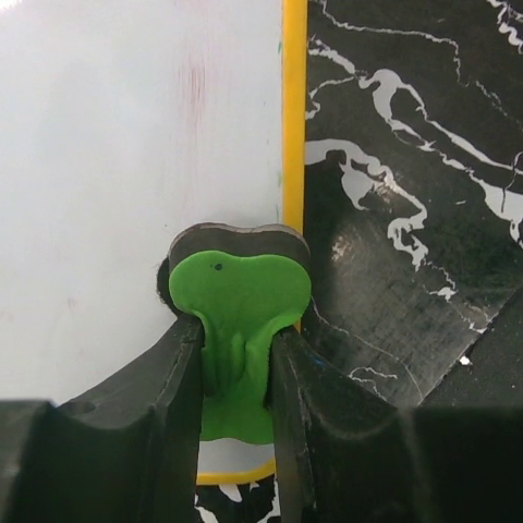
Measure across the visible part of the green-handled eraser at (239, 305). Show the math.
True size ≈ 6.0 cm
Edge pixels: (239, 229), (239, 439)
Size in pixels = 439 − 229 = 210 px
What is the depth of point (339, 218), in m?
0.21
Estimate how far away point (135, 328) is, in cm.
14.9
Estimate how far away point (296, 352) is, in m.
0.11
